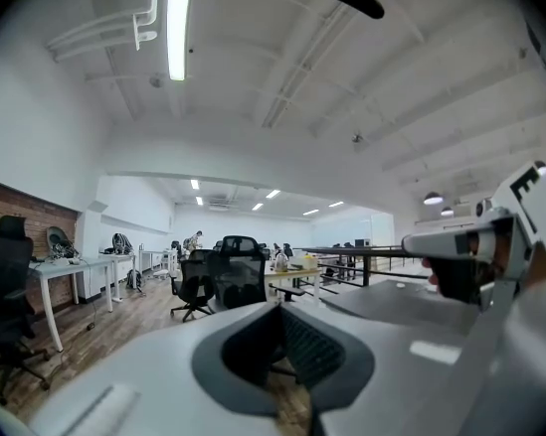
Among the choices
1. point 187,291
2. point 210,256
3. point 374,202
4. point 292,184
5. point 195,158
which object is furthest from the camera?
point 374,202

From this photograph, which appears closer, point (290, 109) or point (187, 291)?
point (187, 291)

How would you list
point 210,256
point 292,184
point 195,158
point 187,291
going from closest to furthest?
1. point 210,256
2. point 187,291
3. point 195,158
4. point 292,184

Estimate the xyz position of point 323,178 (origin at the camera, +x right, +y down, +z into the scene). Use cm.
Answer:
(117.4, -93.6, 334.2)

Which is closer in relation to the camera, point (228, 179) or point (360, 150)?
point (228, 179)

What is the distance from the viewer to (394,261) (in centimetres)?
448.1

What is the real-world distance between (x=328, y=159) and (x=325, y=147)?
0.316 m

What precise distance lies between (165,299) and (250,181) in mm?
2759

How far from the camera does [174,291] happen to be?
67.40 inches

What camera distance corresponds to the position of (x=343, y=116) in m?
2.587

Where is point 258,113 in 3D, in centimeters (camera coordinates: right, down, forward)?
(-28.4, -197.2, 252.7)

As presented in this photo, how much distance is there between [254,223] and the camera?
6029 mm

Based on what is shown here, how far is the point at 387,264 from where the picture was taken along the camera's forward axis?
4.305 m

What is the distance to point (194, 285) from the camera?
1615 mm

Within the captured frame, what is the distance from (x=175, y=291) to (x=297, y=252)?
1.881 meters

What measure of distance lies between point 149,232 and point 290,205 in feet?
17.587

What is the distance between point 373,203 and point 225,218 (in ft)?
17.618

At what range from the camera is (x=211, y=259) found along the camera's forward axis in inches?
42.04

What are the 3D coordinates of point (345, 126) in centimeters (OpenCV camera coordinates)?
(167.1, -215.9, 301.7)

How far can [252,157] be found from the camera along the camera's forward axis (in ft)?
8.848

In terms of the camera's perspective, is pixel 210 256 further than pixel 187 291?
No

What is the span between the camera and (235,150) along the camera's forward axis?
8.477 ft

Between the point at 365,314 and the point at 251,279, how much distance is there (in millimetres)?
909
